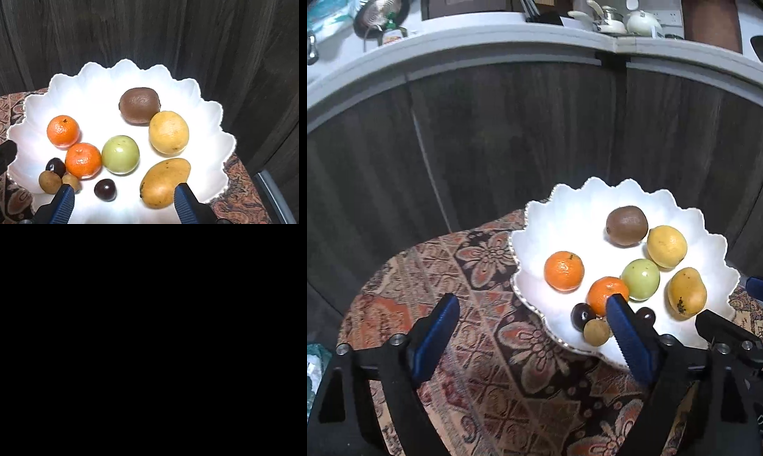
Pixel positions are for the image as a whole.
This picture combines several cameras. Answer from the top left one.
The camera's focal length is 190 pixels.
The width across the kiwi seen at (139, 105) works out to 6.3 cm.
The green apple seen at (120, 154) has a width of 4.6 cm.
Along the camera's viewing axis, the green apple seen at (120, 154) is 21.6 cm out.
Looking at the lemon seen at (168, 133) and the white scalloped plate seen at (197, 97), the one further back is the white scalloped plate.
